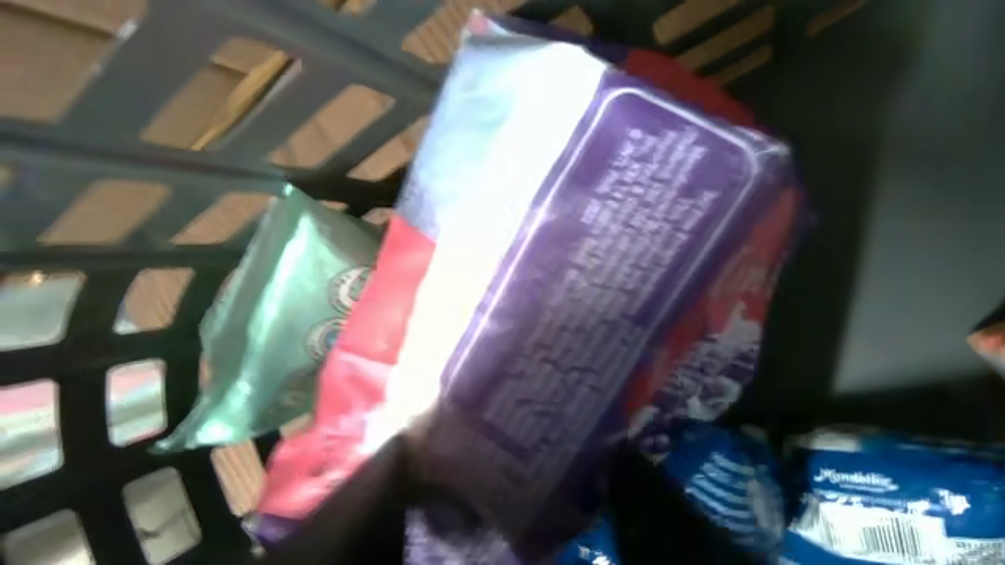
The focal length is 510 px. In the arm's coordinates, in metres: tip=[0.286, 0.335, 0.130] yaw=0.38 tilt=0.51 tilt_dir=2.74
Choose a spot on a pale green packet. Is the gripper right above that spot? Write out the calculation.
Pale green packet: at (275, 330)
Going straight down, the gripper lands at: (502, 463)
Gap right in the image: about -0.059 m
Gap up in the image: about 0.019 m
Image right, in the arm's axes = (cos(yaw), sin(yaw)) = (cos(0.38), sin(0.38)) = (0.929, 0.371)
Image up, in the arm's axes = (-sin(yaw), cos(yaw)) = (-0.371, 0.929)
Move = gap right * image right + gap up * image up = -0.059 * (0.929, 0.371) + 0.019 * (-0.371, 0.929) = (-0.062, -0.004) m
Goal = tip + move = (0.286, 0.335) + (-0.062, -0.004) = (0.224, 0.331) m
Length of the move = sqrt((-0.062)^2 + (-0.004)^2) = 0.062 m
Lined up (within 0.02 m)? 0.062 >= 0.02, so no
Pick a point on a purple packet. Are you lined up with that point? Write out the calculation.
Purple packet: at (613, 298)
Going straight down, the gripper lands at: (502, 463)
Gap right in the image: about 0.022 m
Gap up in the image: about 0.034 m
Image right, in the arm's axes = (cos(yaw), sin(yaw)) = (cos(0.38), sin(0.38)) = (0.929, 0.371)
Image up, in the arm's axes = (-sin(yaw), cos(yaw)) = (-0.371, 0.929)
Move = gap right * image right + gap up * image up = 0.022 * (0.929, 0.371) + 0.034 * (-0.371, 0.929) = (0.008, 0.040) m
Goal = tip + move = (0.286, 0.335) + (0.008, 0.040) = (0.294, 0.375) m
Length of the move = sqrt(0.008^2 + 0.040^2) = 0.041 m
Lined up (within 0.02 m)? 0.041 >= 0.02, so no
